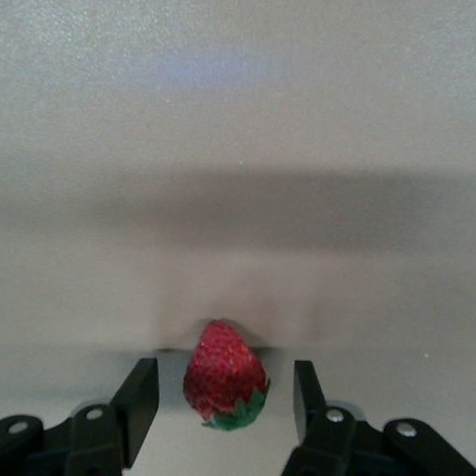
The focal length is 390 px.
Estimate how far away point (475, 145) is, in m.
0.141
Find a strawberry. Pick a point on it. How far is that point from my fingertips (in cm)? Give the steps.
Where the fingertips would meet: pixel (228, 379), depth: about 16.4 cm
Strawberry: pixel (225, 384), depth: about 13.8 cm
Forward = object depth - fingertip depth = 13.8 - 16.4 = -2.6 cm
Right of the fingertips: about 0.1 cm
Down from the fingertips: about -0.8 cm
Total distance = sqrt(forward^2 + right^2 + down^2) = sqrt((-2.6)^2 + 0.1^2 + (-0.8)^2) = 2.7 cm
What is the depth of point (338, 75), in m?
0.131
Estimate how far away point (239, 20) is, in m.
0.124
